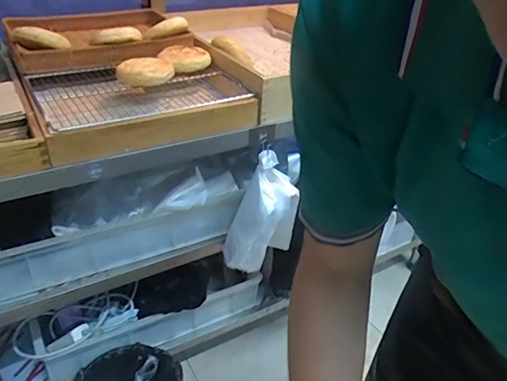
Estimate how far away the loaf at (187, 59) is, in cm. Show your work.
Edges: (157, 57), (211, 57)
Physical size ~ 12.2 cm
Apparent size = 211 - 157 = 54 px
Focal length ~ 440 px
Distance from the camera = focal length * physical size / apparent size = 440 * 12.2 / 54 = 99.4 cm
